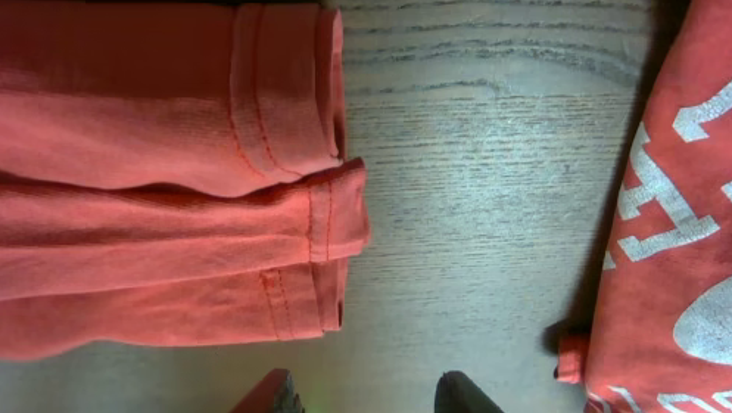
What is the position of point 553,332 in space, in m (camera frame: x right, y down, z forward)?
(0.099, 0.067, 0.252)

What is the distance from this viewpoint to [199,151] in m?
0.113

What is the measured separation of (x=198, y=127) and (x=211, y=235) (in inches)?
1.81

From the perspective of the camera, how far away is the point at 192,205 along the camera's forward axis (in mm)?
135

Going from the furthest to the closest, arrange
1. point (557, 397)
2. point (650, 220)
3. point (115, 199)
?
point (557, 397), point (650, 220), point (115, 199)

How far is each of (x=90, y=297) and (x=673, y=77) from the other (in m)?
0.205

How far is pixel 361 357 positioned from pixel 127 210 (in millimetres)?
155

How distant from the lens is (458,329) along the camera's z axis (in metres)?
0.241

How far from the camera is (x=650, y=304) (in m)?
0.196

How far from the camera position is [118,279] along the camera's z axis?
0.154m

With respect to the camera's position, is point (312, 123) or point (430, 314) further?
point (430, 314)

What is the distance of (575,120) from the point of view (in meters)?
0.161

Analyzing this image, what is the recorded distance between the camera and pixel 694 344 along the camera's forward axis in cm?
19.3

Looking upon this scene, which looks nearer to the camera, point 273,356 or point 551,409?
point 273,356

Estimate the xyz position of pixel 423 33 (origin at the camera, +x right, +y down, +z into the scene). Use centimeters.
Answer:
(1.6, -4.9, 13.6)

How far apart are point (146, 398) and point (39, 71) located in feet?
0.697

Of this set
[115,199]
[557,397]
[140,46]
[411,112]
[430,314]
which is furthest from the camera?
[557,397]

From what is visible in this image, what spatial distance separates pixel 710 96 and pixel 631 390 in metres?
0.151

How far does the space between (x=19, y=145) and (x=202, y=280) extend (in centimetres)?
7.4

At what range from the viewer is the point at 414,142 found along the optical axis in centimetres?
16.1

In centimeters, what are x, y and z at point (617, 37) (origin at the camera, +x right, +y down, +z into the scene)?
(7.5, -5.0, 14.3)

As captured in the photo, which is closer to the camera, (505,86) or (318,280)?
(505,86)

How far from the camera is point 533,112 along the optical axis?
0.158 meters
